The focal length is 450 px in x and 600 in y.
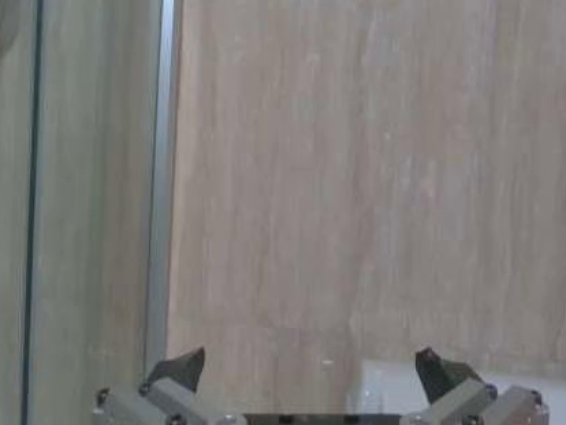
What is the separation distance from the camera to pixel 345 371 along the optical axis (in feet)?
2.796

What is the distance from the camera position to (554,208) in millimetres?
833

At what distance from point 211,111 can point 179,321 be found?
1.046 ft

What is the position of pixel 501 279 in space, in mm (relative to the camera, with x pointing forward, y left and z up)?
(840, -421, -97)

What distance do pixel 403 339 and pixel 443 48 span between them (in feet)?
1.407

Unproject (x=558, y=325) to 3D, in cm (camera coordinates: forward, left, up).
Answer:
(83.2, -53.1, -16.4)

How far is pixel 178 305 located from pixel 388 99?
1.682ft

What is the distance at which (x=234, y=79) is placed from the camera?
87.6 centimetres

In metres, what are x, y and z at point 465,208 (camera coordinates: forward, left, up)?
(0.845, -0.351, 0.006)

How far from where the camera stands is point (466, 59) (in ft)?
2.765

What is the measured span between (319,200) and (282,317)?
0.612 feet

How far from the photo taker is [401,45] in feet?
2.790

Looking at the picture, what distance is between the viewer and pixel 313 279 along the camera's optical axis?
2.820ft

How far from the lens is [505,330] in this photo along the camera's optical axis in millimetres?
838

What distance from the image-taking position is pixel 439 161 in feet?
2.781

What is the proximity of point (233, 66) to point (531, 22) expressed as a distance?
0.579 m

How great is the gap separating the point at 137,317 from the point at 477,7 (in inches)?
30.72

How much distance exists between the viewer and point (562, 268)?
0.833 meters
